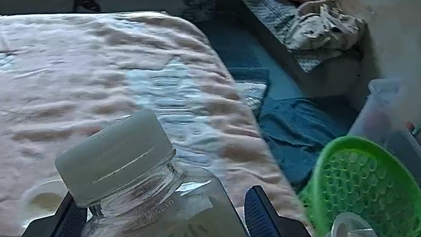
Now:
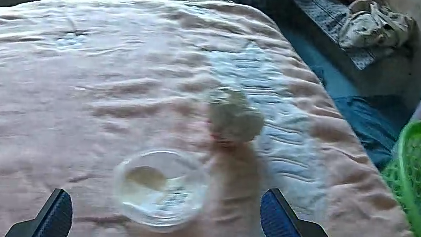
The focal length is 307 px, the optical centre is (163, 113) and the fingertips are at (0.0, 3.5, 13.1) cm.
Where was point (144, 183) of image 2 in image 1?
[46, 207]
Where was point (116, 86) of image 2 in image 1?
[35, 110]
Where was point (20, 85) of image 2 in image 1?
out of view
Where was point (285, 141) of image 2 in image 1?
[192, 163]
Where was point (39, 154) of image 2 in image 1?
out of view
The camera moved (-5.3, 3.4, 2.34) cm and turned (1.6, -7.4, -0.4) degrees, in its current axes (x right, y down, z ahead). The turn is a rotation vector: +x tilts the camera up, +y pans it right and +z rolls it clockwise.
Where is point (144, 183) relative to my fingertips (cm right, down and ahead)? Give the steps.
Match in image 1: (46, 207)
Lens distortion: too large to triangulate
Estimated depth ~ 22.0 cm
Right of the camera = (x - centre x) * depth / focal length = (144 - 163) * 22.0 / 307 = -1.4 cm
Down from the camera = (y - centre y) * depth / focal length = (183 - 113) * 22.0 / 307 = 5.0 cm
Offset = (right, down, depth) - fingertips = (-1.4, 5.0, 22.0) - (0.0, 3.5, 13.1) = (-1.4, 1.5, 8.9) cm
Between the fingers? no
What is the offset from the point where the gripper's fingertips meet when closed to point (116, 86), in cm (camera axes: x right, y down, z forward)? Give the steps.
Match in image 1: (35, 110)
Lens distortion: too large to triangulate
Estimated depth ~ 32.9 cm
Right of the camera = (x - centre x) * depth / focal length = (116 - 163) * 32.9 / 307 = -5.0 cm
Down from the camera = (y - centre y) * depth / focal length = (86 - 113) * 32.9 / 307 = -2.9 cm
Offset = (right, down, depth) - fingertips = (-5.0, -2.9, 32.9) - (0.0, 3.5, 13.1) = (-5.0, -6.4, 19.8) cm
Between the fingers? no
